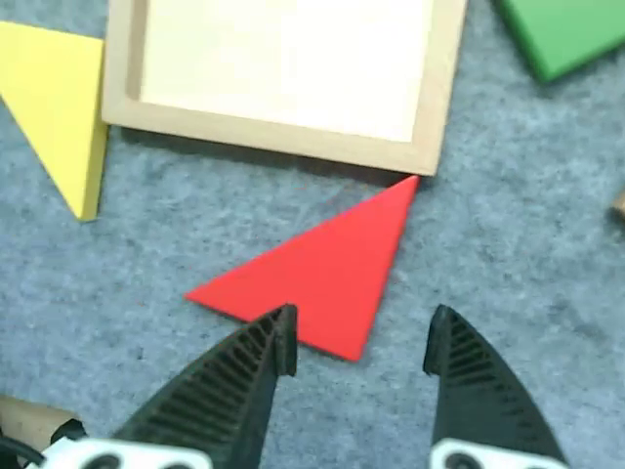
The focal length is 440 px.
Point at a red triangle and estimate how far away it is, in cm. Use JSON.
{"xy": [322, 269], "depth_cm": 15.6}
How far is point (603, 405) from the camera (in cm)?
14.9
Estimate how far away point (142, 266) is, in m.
0.18
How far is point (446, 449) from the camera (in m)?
0.07
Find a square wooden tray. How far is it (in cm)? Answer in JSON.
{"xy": [430, 117], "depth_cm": 14.2}
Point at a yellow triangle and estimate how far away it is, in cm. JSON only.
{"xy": [59, 107], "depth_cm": 16.9}
